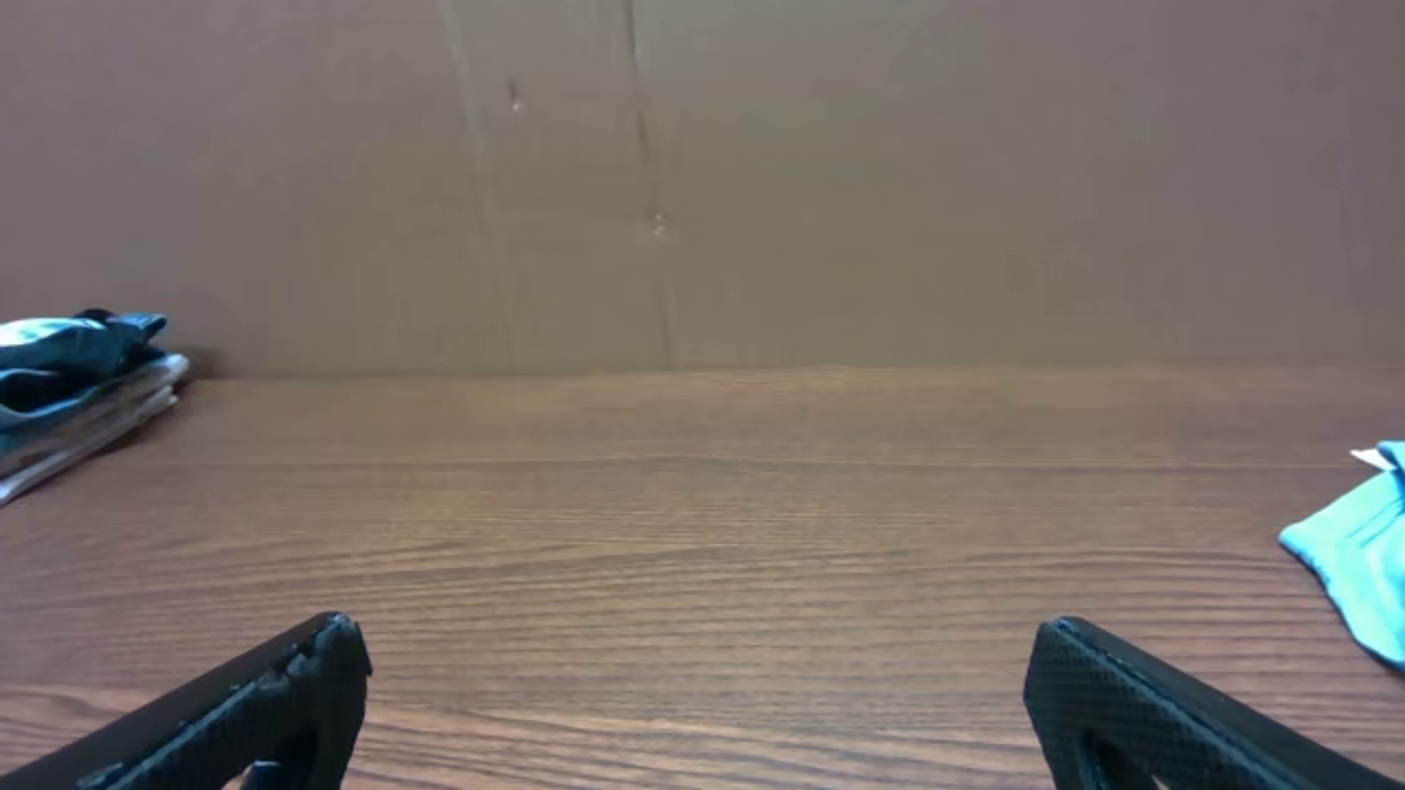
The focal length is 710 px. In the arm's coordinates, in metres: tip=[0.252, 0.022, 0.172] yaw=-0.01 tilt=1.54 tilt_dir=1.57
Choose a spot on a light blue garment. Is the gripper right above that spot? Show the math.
Light blue garment: at (1349, 540)
Spot straight below the gripper: below the picture
Offset right in the picture ~ 0.314 m
Offset up in the picture ~ 0.219 m
Picture right, in the arm's axes = (cos(yaw), sin(yaw)) = (cos(-0.01), sin(-0.01)) = (1.000, -0.010)
Picture up, in the arm's axes = (-sin(yaw), cos(yaw)) = (0.010, 1.000)
Move = offset right * picture right + offset up * picture up = 0.314 * (1.000, -0.010) + 0.219 * (0.010, 1.000) = (0.316, 0.216) m
Target = tip + move = (0.252, 0.022) + (0.316, 0.216) = (0.568, 0.238) m
Length of the move = sqrt(0.316**2 + 0.216**2) = 0.383 m
Lined up (within 0.02 m)? 0.383 >= 0.02, so no
